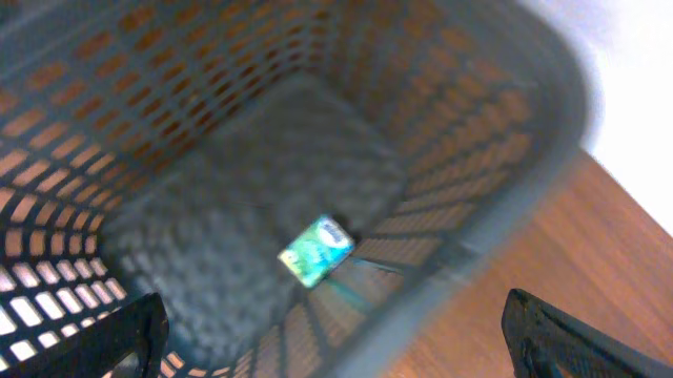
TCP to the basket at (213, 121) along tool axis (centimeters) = 34.0
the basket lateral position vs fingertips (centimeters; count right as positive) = -15.2
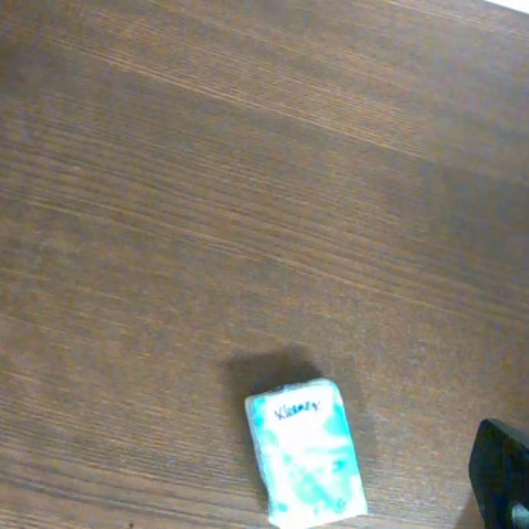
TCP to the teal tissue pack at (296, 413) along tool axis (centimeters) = 14.6
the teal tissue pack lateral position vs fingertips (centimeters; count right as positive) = 3.6
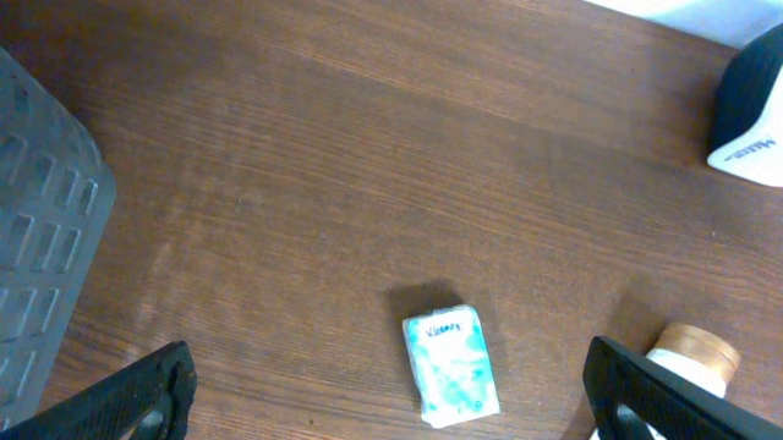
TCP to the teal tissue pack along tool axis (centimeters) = 14.5
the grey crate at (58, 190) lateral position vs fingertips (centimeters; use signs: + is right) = -18.5
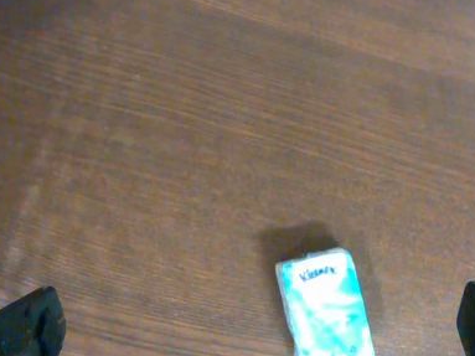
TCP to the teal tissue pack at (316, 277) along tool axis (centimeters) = 14.6
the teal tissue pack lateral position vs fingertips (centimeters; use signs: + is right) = 3.6
